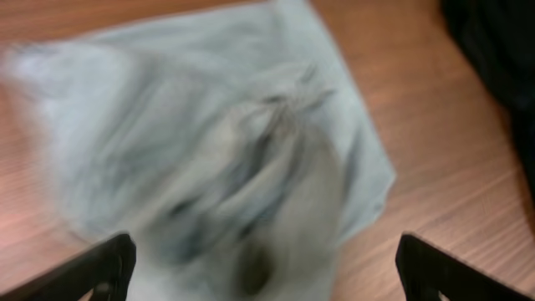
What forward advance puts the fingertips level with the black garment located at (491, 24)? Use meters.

0.253 meters along the approach axis.

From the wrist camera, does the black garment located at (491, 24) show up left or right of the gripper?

Going by the photo, right.

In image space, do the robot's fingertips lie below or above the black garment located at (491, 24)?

In the camera image, the robot's fingertips are below the black garment located at (491, 24).

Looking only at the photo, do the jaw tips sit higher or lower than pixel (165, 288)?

The jaw tips are higher in the photo.

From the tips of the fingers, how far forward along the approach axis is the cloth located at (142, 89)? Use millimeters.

121 millimeters.

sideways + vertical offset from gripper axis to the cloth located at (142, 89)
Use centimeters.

Move the gripper 8.9 centimeters to the left and 2.7 centimeters up.

